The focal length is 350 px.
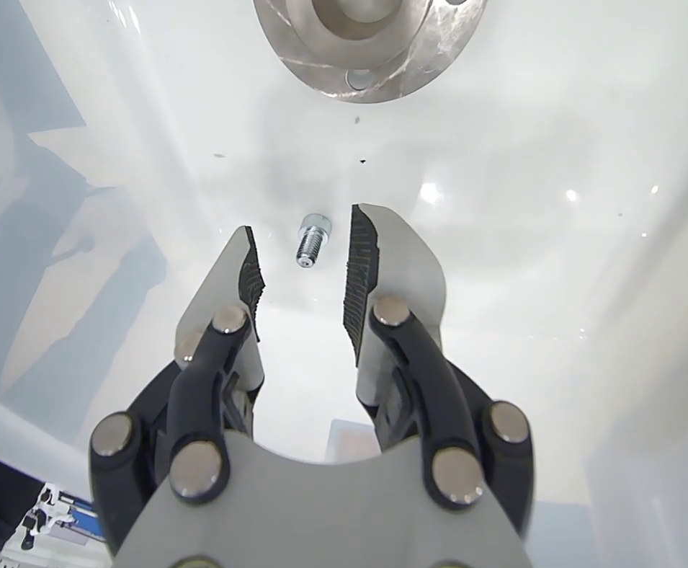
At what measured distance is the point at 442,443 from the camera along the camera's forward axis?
0.066m

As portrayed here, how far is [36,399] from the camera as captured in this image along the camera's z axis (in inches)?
3.45

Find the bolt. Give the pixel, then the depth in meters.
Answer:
(309, 244), 0.131 meters

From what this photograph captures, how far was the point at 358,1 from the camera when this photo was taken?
0.226 ft

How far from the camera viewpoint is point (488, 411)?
0.248ft

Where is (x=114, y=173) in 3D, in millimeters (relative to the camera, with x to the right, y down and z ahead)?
(-96, -45, 133)

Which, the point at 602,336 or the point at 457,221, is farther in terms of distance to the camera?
the point at 602,336

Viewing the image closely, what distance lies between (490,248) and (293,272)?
0.088 meters

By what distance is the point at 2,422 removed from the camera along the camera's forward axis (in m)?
0.078

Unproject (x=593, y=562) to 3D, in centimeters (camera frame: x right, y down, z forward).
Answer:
(8.2, 9.2, 11.9)

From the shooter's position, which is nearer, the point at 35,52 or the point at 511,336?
the point at 35,52

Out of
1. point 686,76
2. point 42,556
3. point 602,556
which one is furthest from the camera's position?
point 42,556

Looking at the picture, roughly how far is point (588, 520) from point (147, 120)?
212mm

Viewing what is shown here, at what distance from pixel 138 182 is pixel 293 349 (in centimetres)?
12.4

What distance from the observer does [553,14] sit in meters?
0.075

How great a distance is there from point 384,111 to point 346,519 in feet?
0.326

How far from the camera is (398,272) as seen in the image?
0.098 metres

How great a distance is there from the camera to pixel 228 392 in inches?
2.98
